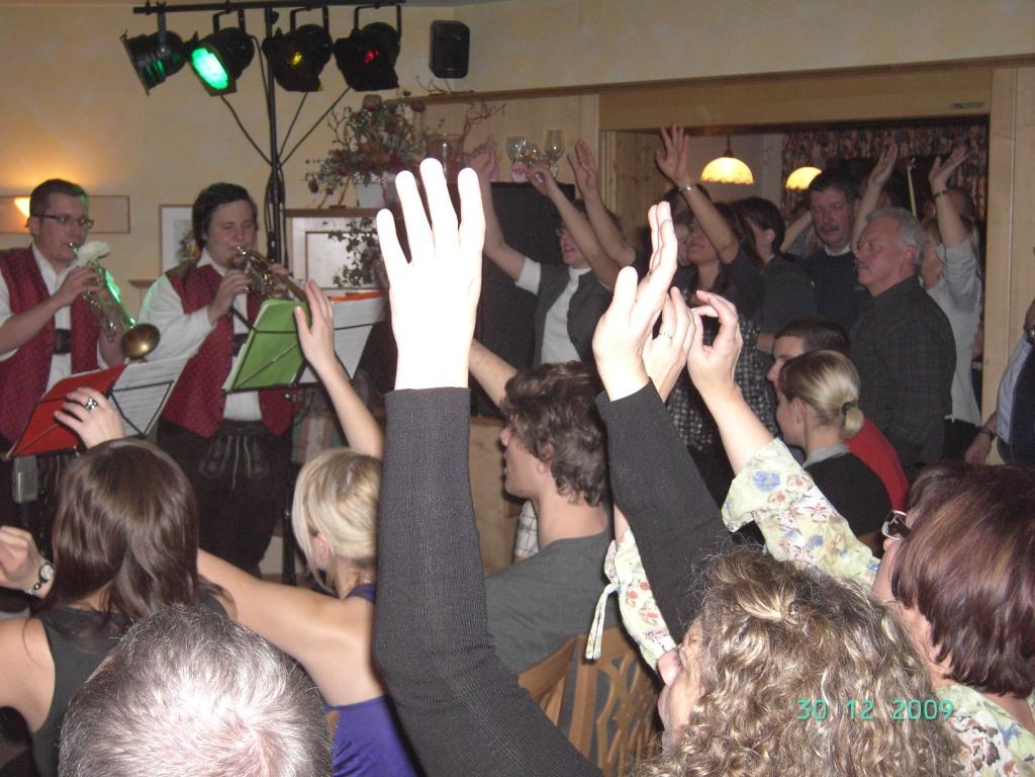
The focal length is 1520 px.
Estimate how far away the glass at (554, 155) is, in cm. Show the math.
Endpoints: (555, 128), (555, 176)
Physical size ≈ 18.2 cm
Size in pixels = 176 - 128 = 48 px
Distance = focal length × physical size / size in pixels = 1520 × 18.2 / 48 = 576.3 cm
